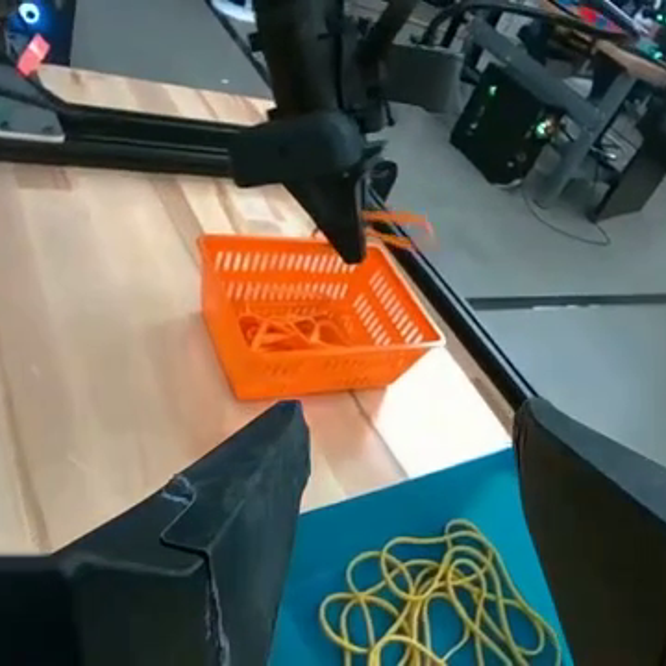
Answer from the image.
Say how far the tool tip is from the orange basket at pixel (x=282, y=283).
36 cm
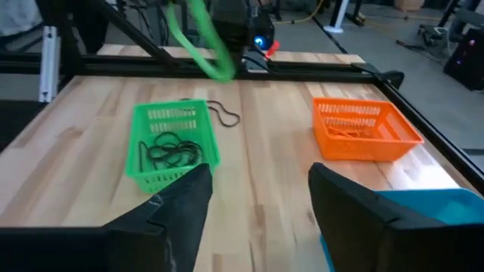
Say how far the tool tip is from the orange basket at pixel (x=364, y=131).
43 cm
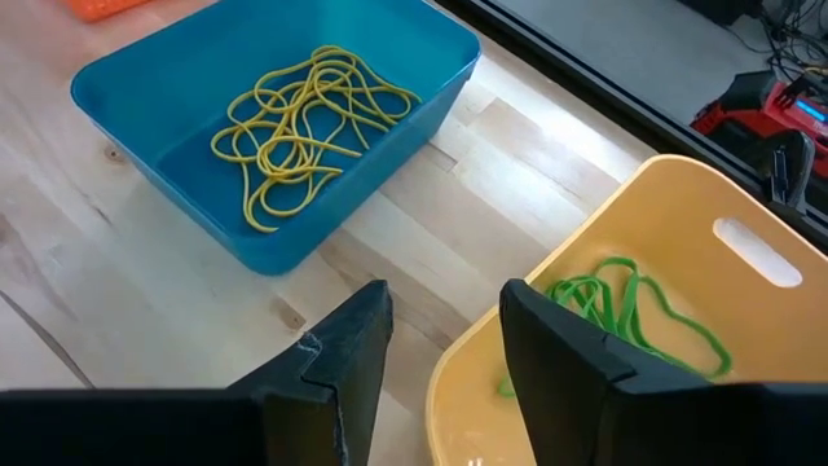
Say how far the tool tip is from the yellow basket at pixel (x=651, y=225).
19 cm
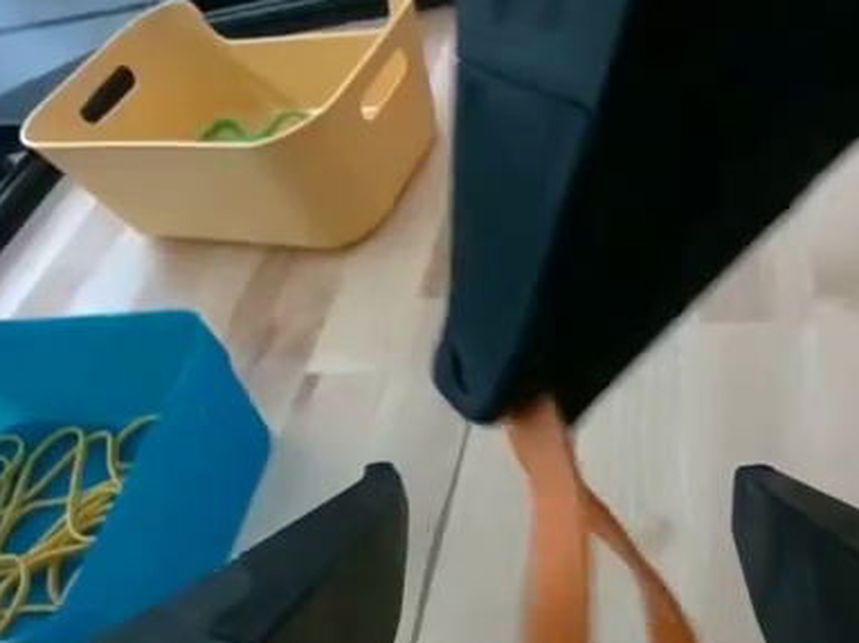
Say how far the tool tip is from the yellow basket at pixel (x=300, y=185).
27 cm
